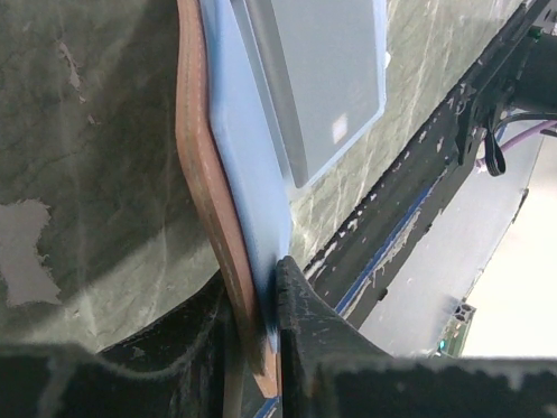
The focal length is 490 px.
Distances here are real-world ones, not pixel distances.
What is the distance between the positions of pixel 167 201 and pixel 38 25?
0.208 feet

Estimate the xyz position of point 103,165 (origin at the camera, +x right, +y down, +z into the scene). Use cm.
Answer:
(-4.5, -1.1, 12.5)

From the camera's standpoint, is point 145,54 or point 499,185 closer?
point 145,54

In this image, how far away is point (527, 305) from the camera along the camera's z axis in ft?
2.92

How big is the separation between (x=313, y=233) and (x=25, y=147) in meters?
0.15

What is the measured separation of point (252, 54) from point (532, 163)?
0.80 meters

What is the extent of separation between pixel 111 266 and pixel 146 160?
33 mm

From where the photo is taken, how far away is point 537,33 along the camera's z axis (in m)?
0.38

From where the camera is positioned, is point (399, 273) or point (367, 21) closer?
point (367, 21)

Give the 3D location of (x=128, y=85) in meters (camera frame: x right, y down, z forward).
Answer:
(-0.038, -0.031, 0.121)

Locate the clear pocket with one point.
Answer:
[324, 56]

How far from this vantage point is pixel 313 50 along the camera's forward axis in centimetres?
15.9

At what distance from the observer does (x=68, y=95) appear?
0.360ft

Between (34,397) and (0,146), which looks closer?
(34,397)

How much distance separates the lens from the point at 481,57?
0.35 m

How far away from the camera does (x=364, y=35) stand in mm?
179

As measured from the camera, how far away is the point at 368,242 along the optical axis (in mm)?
304

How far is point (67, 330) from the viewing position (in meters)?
0.14
